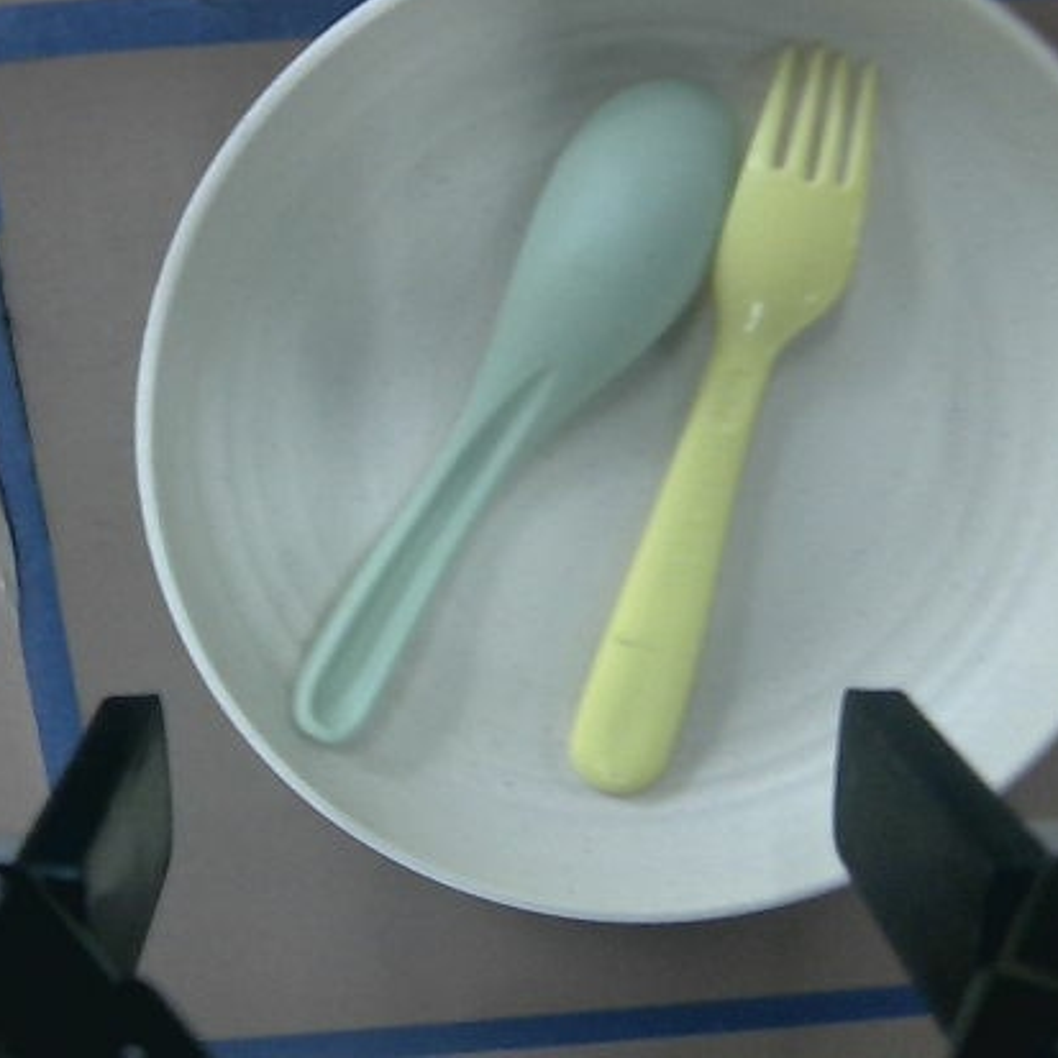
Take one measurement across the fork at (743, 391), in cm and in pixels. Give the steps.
True size ≈ 15.4 cm
Edges: (622, 793), (844, 60)
Size in pixels = sqrt((844 - 622)^2 + (793 - 60)^2) = 766 px
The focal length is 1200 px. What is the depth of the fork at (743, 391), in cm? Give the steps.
Distance = focal length * true size / size in pixels = 1200 * 15.4 / 766 = 24.1 cm
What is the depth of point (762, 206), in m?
0.221
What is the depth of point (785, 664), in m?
0.267
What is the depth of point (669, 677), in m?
0.249
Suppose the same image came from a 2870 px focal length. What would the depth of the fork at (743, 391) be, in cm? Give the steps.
Distance = focal length * true size / size in pixels = 2870 * 15.4 / 766 = 57.7 cm
